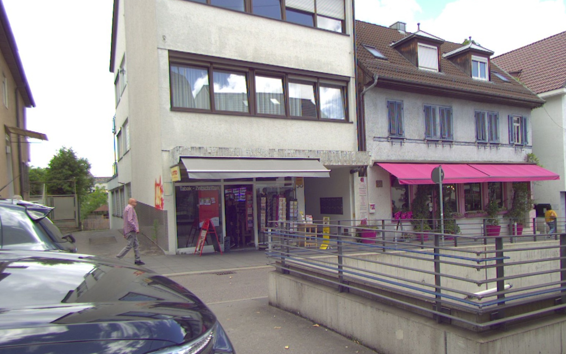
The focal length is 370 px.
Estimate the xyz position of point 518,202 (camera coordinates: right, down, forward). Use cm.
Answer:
(1257, 131, 2012)

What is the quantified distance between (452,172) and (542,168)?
8045mm

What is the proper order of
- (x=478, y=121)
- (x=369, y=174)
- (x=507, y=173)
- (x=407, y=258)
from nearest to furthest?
(x=407, y=258) < (x=369, y=174) < (x=507, y=173) < (x=478, y=121)

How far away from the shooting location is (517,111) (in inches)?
848

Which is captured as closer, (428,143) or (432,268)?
(432,268)

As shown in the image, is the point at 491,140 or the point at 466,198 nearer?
the point at 491,140

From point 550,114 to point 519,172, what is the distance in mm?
7508

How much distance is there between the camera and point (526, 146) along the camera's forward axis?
21.9m

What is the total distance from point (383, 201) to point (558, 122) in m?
14.9

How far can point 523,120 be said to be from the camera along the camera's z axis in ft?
71.6

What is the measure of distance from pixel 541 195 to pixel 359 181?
15.8m

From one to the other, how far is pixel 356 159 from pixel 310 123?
2191 millimetres

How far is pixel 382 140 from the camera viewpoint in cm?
1628

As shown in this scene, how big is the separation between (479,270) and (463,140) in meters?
13.0

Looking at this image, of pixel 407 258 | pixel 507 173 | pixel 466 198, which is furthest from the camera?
pixel 466 198

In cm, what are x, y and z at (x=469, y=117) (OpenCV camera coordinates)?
(952, -287, 1937)

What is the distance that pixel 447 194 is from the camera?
1914cm

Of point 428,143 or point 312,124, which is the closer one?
point 312,124

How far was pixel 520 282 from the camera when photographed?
8.26 meters

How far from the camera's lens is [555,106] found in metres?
23.4

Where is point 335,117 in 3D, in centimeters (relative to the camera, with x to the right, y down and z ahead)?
(212, -227, 1525)

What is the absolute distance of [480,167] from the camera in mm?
18184

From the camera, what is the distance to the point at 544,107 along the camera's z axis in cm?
2389
